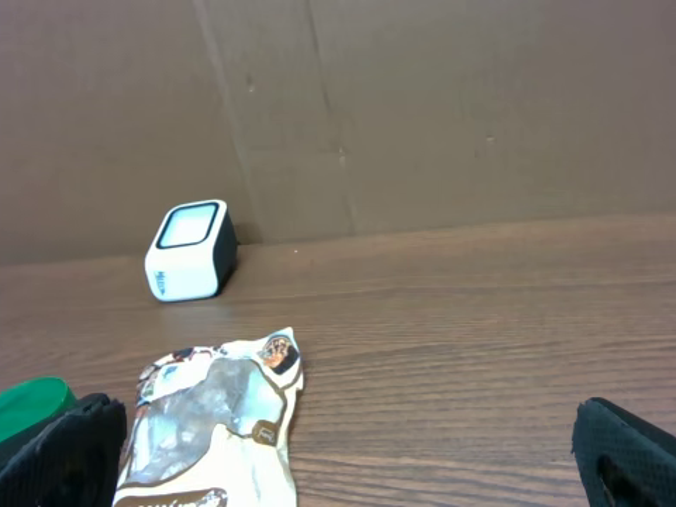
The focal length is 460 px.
Q: Which direction and how far sideways to align the fingertips with the green-lidded jar at (38,399) (centimetres)? Count left as positive.
A: 20.8
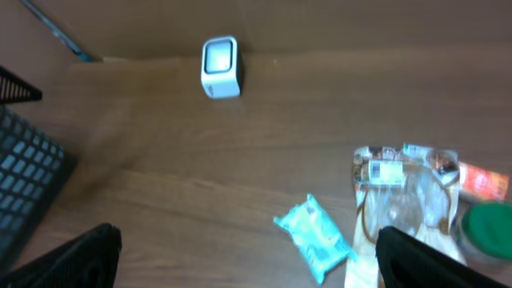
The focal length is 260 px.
Q: Which direction and how far sideways to align the fingertips with the teal packet at (308,224) (centimetres)? Positive means left.
A: -8.7
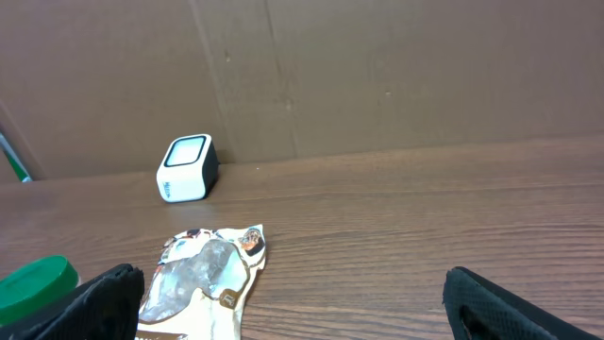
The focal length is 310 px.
Q: Which direction and how far sideways to align the fingertips with the green-lidded jar at (42,280) (centimetres)? Count left as positive.
A: 24.5
